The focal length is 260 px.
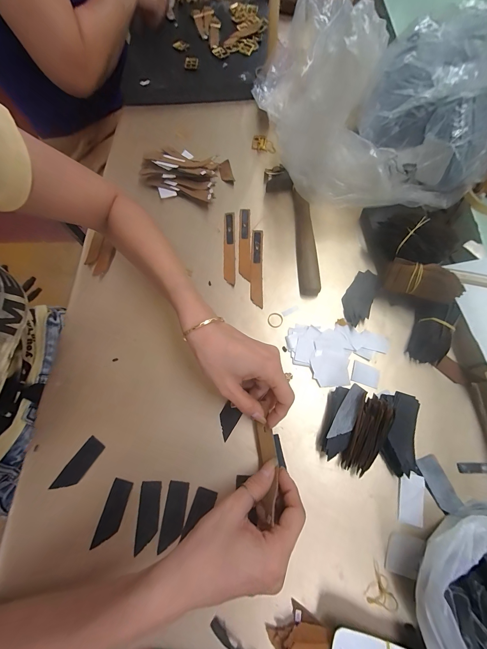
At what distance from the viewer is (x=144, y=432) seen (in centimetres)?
31.3

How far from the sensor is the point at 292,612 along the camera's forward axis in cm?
24.7

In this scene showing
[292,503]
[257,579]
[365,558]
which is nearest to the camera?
[257,579]

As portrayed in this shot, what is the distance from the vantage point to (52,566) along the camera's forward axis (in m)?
0.26

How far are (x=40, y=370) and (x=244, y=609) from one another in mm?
364

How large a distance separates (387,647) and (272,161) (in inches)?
23.86

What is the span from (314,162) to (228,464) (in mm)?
398

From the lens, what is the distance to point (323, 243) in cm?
39.1

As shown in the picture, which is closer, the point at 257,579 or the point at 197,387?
the point at 257,579

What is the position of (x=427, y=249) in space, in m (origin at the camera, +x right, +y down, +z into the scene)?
(0.222, -0.090, 0.312)

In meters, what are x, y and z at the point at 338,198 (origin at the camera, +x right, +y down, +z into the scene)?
(0.129, -0.171, 0.351)

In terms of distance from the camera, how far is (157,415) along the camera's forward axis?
1.052 feet

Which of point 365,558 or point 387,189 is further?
point 387,189

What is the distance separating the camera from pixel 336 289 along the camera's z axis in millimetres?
363

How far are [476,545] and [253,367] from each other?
9.13 inches

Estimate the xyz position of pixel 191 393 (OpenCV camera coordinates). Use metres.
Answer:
(-0.065, 0.086, 0.324)

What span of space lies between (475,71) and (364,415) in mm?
385

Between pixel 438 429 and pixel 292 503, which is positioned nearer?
pixel 292 503

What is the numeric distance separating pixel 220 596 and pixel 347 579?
0.460 ft

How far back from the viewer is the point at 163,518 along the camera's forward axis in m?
0.28

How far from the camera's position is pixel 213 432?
0.31m

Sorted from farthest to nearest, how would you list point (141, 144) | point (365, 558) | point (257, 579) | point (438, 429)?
point (141, 144) > point (438, 429) > point (365, 558) > point (257, 579)

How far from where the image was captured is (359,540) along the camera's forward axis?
26.5cm
